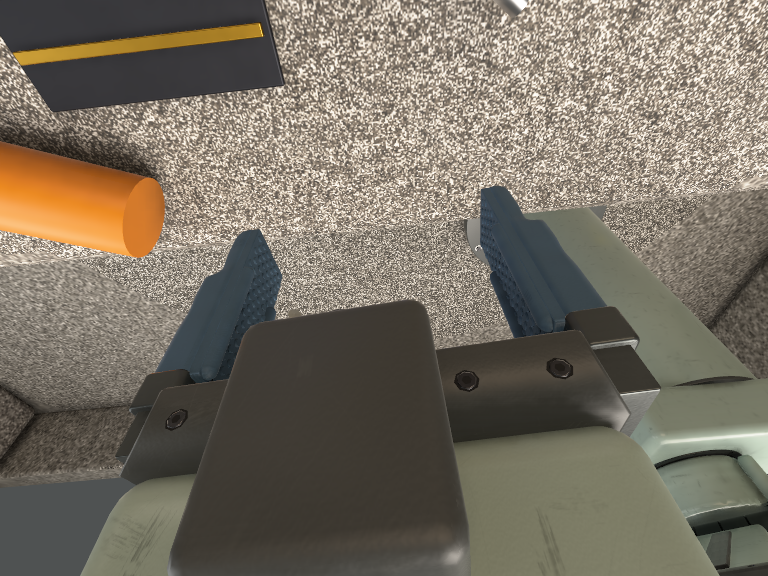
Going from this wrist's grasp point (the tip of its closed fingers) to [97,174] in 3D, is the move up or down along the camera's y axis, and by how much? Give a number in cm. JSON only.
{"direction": "up", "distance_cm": 6.3}

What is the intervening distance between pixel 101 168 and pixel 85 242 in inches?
2.33

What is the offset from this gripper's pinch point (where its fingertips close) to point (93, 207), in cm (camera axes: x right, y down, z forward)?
(-21.0, -3.6, 10.0)

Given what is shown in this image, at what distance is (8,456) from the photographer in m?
1.77

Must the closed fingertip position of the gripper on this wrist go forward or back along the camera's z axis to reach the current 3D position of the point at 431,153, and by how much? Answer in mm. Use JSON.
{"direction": "forward", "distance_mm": 145}

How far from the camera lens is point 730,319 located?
1.58 meters

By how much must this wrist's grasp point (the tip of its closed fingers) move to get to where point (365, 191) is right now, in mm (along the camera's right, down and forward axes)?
(-12, -66, 166)

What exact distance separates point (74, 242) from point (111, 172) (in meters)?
0.06

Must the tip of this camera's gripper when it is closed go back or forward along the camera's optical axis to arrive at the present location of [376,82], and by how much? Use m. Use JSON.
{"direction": "forward", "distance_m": 0.108}

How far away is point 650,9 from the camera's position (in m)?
0.24

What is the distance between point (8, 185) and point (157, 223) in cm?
9.3

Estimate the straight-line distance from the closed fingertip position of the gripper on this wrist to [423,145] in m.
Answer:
0.18

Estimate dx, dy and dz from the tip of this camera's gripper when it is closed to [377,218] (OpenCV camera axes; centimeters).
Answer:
(-0.2, -4.5, 18.6)

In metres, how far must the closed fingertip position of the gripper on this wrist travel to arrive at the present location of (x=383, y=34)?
0.18

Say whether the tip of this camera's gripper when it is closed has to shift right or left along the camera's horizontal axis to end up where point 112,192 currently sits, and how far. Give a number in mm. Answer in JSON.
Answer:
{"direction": "left", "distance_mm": 199}

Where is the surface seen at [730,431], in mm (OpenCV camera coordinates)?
(509, 211, 510)

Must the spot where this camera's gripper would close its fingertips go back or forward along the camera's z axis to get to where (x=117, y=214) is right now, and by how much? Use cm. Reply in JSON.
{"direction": "forward", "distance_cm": 10.3}

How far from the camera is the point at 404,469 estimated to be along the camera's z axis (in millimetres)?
37

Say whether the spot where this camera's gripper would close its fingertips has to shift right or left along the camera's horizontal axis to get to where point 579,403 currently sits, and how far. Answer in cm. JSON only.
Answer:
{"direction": "right", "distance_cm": 3.9}

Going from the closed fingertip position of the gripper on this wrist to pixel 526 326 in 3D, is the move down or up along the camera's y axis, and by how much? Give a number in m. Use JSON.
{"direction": "down", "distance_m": 0.036}
